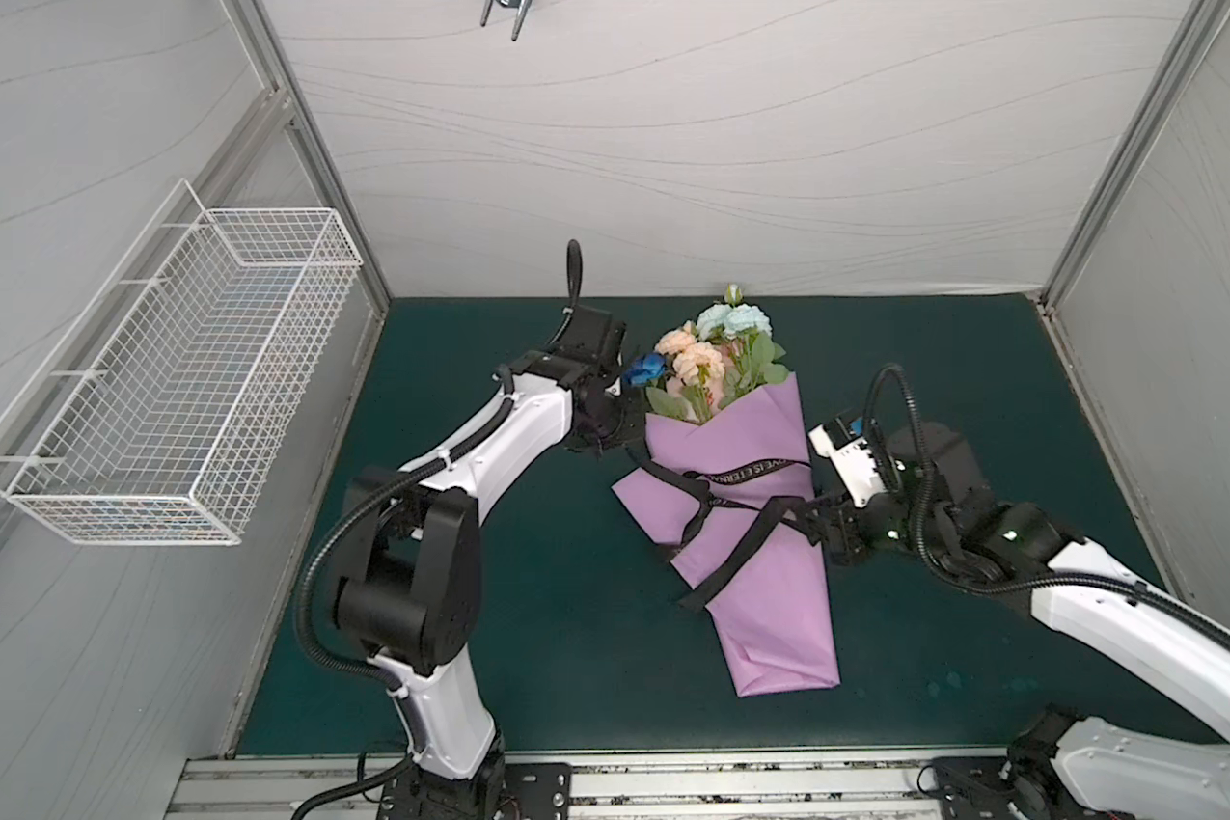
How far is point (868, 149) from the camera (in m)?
1.052
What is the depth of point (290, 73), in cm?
94.0
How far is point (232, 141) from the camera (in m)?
0.863
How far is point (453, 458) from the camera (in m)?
0.540
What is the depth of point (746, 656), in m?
0.812
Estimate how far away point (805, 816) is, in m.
0.748
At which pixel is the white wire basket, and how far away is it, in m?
(210, 368), 0.727 m
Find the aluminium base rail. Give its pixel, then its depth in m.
(708, 799), 0.765 m
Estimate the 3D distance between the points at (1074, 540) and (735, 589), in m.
0.408
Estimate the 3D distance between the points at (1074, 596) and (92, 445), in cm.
82.6
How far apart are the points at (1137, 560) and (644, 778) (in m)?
0.698
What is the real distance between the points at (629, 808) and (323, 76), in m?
0.981
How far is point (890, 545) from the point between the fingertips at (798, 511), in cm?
13.5
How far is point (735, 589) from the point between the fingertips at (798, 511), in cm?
14.0
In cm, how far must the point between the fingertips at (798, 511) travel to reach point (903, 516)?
15.3
